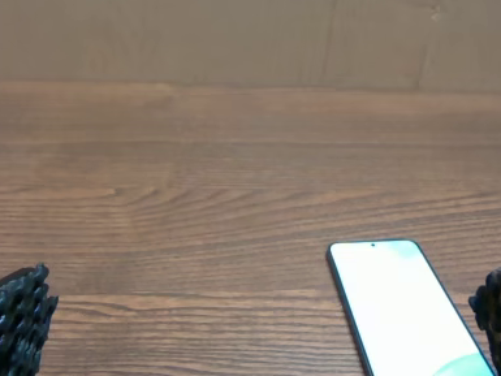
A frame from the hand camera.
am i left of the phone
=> Yes
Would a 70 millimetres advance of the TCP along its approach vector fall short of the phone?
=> Yes
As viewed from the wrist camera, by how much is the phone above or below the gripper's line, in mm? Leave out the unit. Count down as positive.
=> 157
